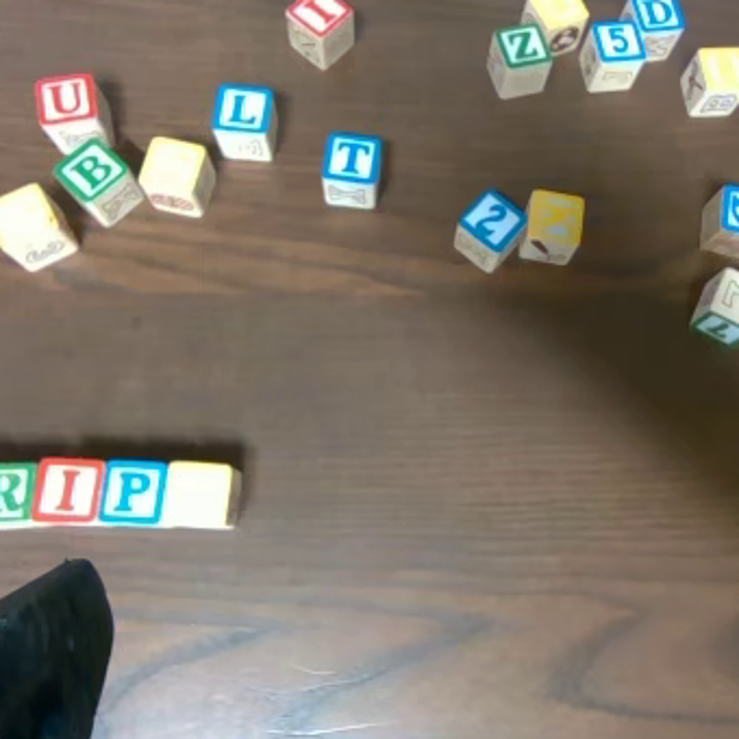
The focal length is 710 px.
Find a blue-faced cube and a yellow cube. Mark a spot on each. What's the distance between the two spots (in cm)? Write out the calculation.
Blue-faced cube: pixel (494, 220), depth ≈ 39.5 cm
Yellow cube: pixel (177, 172), depth ≈ 38.4 cm
Gap in the image plane ≈ 17.5 cm
Depth gap = 39.5 − 38.4 = 1.1 cm
Distance = √(gap in the image plane² + depth gap²) = √(17.5² + 1.1²) = 17.5 cm
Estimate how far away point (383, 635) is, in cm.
36.1
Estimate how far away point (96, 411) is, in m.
0.38
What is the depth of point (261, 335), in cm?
39.6
